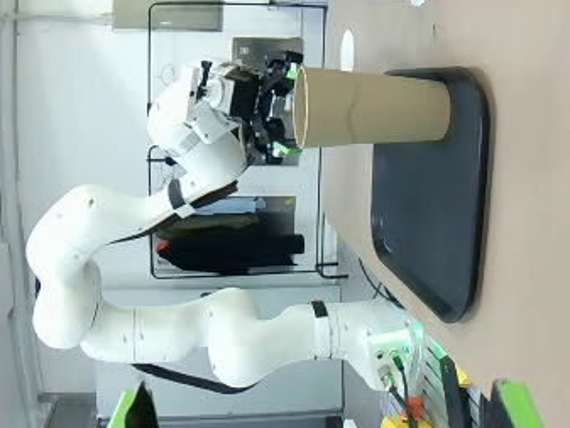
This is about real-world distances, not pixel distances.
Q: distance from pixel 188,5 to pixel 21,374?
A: 3.02 metres
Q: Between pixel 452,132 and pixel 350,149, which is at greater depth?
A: Pixel 350,149
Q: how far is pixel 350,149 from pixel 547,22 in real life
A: 0.64 metres
